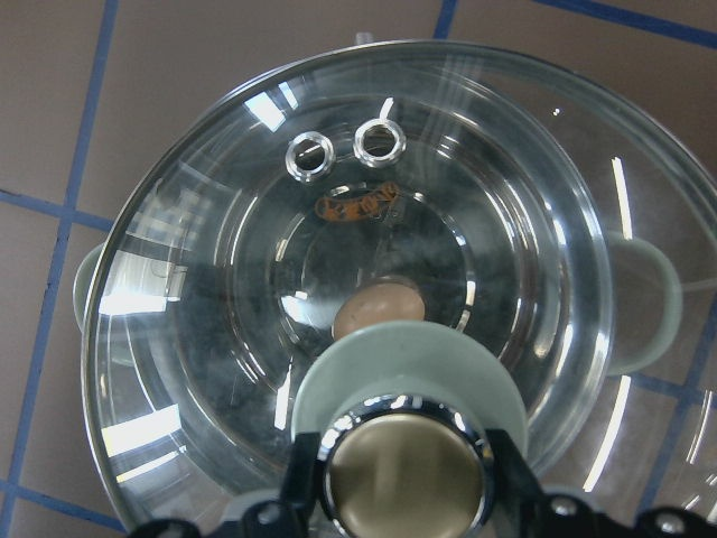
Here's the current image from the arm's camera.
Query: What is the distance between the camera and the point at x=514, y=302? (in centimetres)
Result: 27.3 centimetres
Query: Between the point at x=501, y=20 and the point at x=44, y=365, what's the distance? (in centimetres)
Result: 44.2 centimetres
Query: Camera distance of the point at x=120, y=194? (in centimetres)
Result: 40.1 centimetres
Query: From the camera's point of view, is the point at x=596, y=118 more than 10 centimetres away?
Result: Yep
